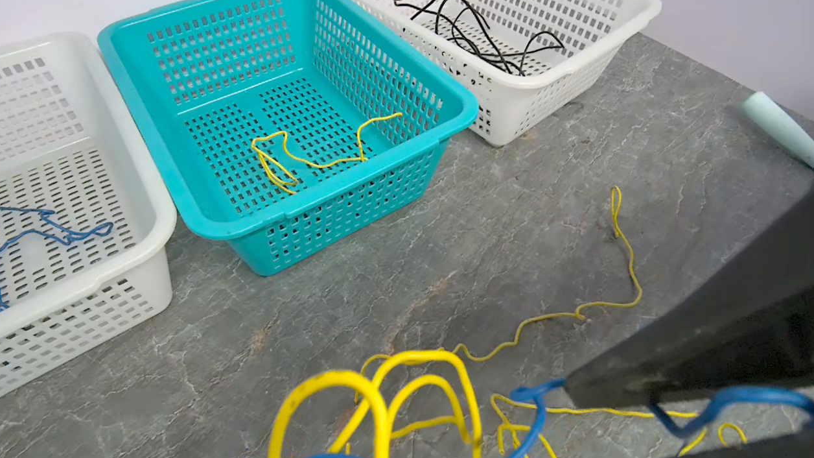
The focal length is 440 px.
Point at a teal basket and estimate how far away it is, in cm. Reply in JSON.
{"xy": [259, 60], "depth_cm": 57.1}
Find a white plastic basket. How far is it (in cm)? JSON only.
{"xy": [8, 127], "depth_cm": 47.4}
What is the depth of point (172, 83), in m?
0.529
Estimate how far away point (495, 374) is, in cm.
35.3
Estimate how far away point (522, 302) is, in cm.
39.1
